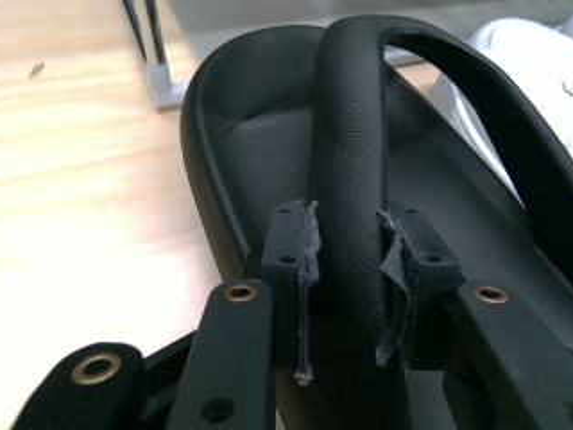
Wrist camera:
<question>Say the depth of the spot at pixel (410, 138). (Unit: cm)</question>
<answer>20.1 cm.</answer>
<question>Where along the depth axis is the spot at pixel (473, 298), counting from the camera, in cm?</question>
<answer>6.5 cm.</answer>
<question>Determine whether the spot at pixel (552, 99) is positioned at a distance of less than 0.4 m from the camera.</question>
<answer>Yes.</answer>
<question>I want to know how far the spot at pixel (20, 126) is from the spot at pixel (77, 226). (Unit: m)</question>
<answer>0.083 m.</answer>
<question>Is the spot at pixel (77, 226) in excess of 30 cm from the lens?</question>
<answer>No.</answer>
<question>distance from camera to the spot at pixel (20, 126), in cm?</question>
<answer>22.3 cm.</answer>
